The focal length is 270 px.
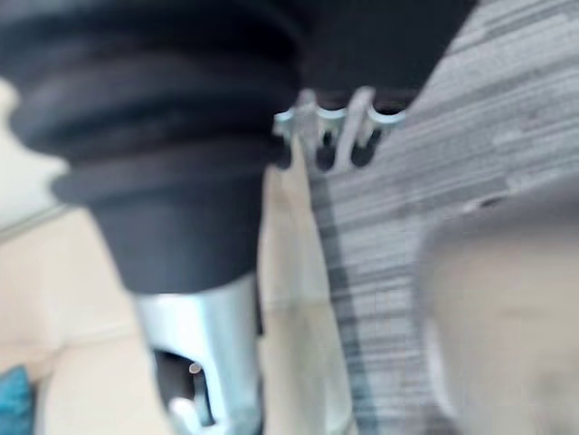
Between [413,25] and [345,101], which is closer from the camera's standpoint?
[413,25]

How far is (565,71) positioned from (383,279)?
499 millimetres

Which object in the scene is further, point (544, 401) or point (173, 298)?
point (544, 401)

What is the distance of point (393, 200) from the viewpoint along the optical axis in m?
0.56

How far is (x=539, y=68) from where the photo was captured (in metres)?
0.49

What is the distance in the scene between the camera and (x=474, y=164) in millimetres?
513

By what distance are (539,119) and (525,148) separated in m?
0.06

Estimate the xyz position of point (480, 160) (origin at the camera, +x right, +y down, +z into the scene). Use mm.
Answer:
(372, -126, 509)

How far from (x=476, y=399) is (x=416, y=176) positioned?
0.52 metres

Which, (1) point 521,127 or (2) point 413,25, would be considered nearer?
(2) point 413,25

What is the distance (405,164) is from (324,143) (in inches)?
17.88

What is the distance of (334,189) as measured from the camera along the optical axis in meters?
0.62

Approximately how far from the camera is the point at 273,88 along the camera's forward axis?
5.1 cm

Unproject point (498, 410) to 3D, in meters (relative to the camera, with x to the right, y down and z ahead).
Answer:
(0.077, 0.065, 0.096)

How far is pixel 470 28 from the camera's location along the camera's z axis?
0.56 meters

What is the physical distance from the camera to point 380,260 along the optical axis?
0.56 m

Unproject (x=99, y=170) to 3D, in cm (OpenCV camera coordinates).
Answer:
(-3.2, -1.0, 4.8)

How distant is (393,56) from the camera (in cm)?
7.2

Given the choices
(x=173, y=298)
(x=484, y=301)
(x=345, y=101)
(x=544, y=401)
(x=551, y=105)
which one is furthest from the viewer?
(x=551, y=105)

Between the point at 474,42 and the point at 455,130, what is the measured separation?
0.19m

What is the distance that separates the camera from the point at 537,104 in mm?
485

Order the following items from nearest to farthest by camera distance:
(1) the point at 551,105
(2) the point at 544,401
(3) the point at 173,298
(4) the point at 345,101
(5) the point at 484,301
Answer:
(3) the point at 173,298 → (2) the point at 544,401 → (5) the point at 484,301 → (4) the point at 345,101 → (1) the point at 551,105

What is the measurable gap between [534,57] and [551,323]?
26.05 inches
